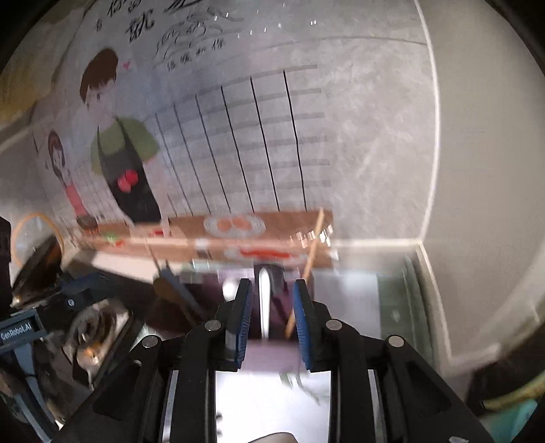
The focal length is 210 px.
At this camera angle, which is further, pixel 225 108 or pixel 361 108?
pixel 225 108

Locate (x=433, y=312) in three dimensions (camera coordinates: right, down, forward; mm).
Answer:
(197, 99, 186)

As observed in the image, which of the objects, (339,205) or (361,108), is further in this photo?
(339,205)

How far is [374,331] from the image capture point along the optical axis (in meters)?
0.24

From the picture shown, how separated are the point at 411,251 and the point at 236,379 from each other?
31.9 cm

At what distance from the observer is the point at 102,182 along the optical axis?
380mm

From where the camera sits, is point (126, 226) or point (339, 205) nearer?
point (339, 205)

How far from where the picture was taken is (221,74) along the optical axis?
0.20 metres

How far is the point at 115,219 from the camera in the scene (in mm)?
452

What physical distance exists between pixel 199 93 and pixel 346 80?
187 millimetres

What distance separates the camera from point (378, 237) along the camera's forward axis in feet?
0.97

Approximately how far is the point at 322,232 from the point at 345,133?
5.96 inches

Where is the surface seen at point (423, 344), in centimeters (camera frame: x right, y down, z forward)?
(18.6, 13.8, 17.9)

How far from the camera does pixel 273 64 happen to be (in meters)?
0.19

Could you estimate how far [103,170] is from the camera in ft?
1.16

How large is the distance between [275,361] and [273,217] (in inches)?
8.10

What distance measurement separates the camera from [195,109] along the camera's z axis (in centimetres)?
24.0
